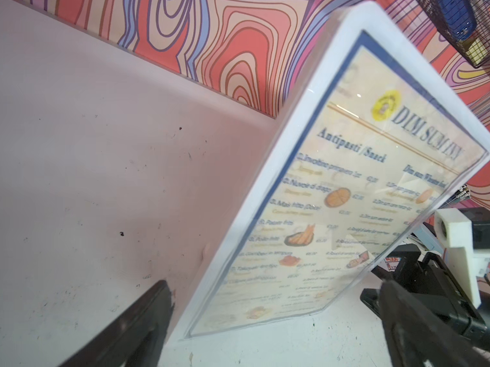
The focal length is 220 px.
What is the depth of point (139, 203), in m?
0.284
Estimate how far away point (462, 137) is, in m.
0.174
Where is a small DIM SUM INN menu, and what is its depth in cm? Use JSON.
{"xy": [384, 151], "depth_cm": 15.4}
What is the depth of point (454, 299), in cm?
22.7
